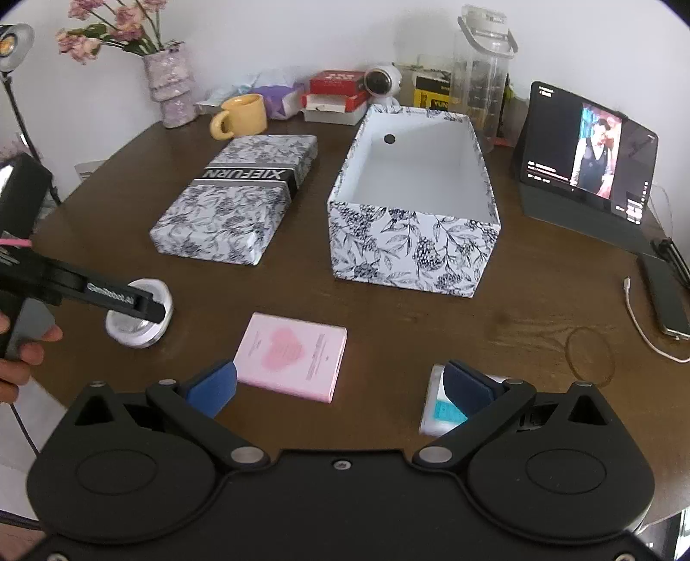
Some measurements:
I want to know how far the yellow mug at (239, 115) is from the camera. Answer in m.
Around 0.569m

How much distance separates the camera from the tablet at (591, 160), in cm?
Around 40.0cm

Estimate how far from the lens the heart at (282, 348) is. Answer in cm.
Around 27.8cm

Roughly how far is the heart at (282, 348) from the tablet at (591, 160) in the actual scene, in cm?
Around 56.6cm

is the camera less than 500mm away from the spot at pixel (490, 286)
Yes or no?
Yes

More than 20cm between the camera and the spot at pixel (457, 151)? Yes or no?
Yes

